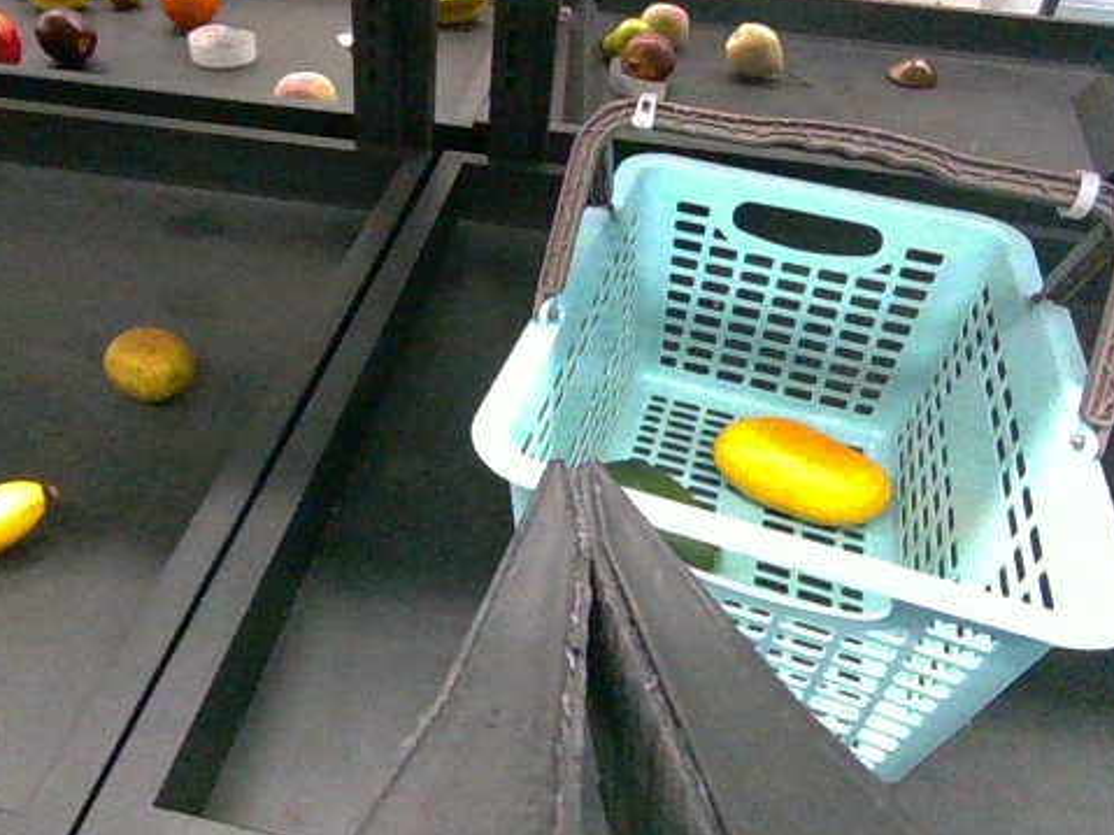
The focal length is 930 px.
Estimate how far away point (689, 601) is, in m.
0.079
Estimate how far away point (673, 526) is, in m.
0.393
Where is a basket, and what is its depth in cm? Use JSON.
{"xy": [722, 294], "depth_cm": 71.7}
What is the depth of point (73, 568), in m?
0.586
